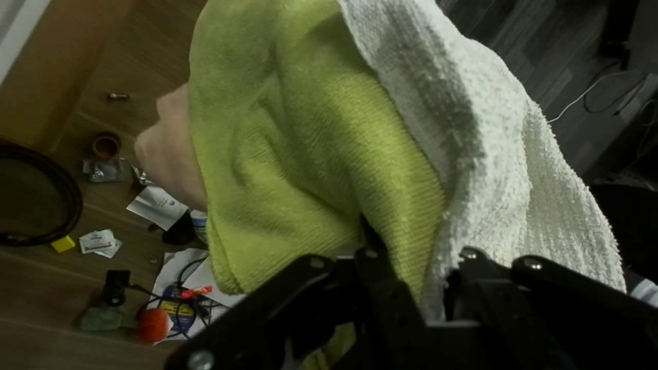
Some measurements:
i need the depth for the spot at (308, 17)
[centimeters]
14.6 cm.
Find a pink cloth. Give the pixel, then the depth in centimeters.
I can't answer that: there isn't a pink cloth in the photo.
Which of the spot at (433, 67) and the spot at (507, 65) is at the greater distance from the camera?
The spot at (507, 65).
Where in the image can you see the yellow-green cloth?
(308, 144)
